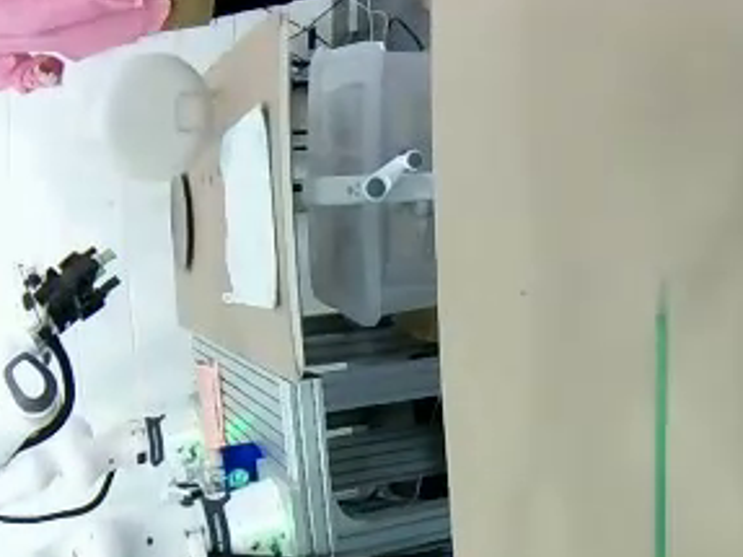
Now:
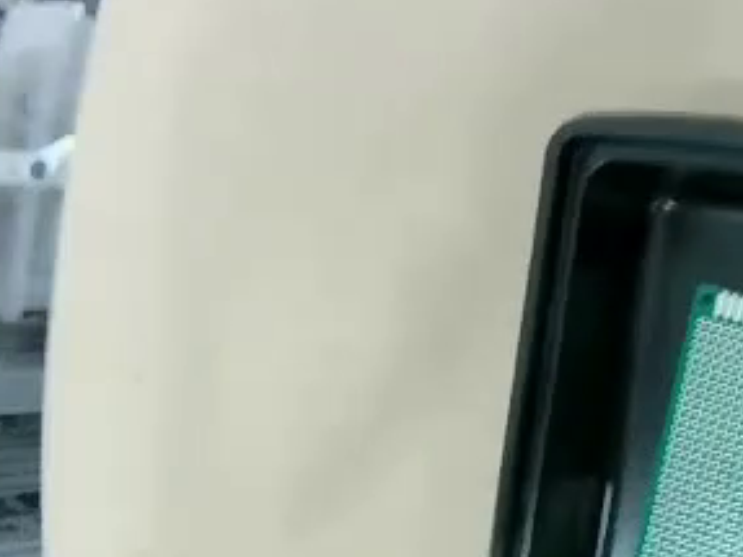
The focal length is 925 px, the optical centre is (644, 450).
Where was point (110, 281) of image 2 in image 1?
[485, 226]
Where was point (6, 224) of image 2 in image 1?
[349, 248]
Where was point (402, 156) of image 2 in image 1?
[699, 81]
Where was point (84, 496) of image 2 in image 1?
[481, 399]
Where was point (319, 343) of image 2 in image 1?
[661, 226]
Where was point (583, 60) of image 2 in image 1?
out of view
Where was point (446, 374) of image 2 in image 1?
out of view
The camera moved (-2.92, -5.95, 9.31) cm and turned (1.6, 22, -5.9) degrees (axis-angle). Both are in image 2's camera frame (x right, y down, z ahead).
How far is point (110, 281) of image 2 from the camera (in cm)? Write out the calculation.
Same point in image 1: (485, 226)
Lens distortion: too large to triangulate
Depth by eye ≈ 36.7 cm
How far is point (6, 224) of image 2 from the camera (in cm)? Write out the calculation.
Same point in image 1: (349, 248)
Lens distortion: too large to triangulate
Depth by eye ≈ 125.3 cm
